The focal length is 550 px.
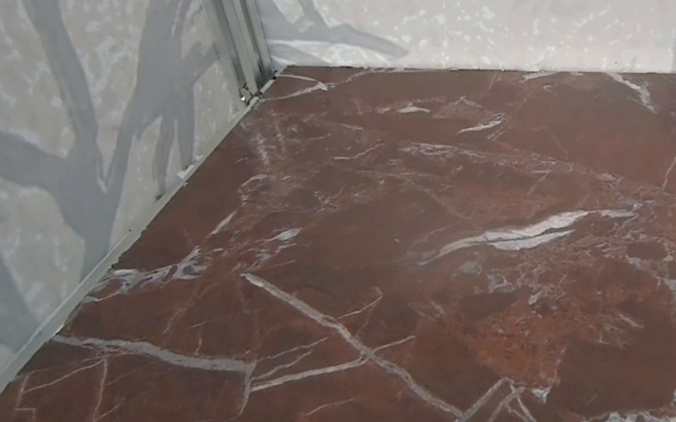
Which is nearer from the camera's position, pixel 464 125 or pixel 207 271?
pixel 207 271

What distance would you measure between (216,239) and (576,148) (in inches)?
8.84

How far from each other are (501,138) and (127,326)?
0.772 ft

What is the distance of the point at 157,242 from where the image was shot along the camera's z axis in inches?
13.86

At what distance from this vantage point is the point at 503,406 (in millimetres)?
222

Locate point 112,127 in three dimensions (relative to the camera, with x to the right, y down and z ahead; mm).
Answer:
(-146, -55, 428)

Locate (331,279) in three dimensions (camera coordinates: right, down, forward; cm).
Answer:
(0.0, 3.3, 29.8)

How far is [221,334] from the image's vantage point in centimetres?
28.9

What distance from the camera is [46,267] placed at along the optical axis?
39.4cm

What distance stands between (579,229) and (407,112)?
0.545 feet

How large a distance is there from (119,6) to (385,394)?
0.32m

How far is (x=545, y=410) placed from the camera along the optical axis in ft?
0.71

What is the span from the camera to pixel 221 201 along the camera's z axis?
369mm

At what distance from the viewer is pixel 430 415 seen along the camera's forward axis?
228 millimetres

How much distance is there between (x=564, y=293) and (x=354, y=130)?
19.8 centimetres

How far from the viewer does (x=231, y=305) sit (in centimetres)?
30.1

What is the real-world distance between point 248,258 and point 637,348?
204 mm

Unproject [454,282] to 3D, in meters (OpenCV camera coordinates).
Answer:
(0.061, 0.034, 0.277)

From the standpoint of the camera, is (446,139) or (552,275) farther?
(446,139)

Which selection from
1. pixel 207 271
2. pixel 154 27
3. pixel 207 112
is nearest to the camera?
pixel 207 271

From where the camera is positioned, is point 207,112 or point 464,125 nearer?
point 464,125

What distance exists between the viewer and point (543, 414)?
0.705 ft

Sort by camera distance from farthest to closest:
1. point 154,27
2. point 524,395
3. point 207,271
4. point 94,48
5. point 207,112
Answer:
1. point 207,112
2. point 154,27
3. point 94,48
4. point 207,271
5. point 524,395
